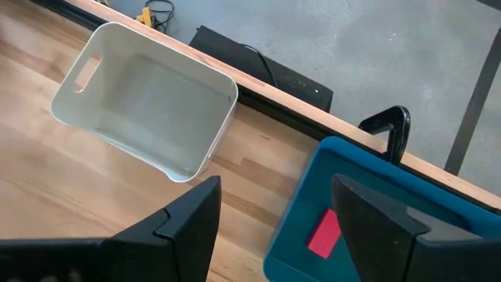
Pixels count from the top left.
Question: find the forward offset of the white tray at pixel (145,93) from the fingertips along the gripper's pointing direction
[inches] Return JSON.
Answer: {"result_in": 11.2}

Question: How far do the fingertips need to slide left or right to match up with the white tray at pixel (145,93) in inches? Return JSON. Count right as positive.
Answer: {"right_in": -7.0}

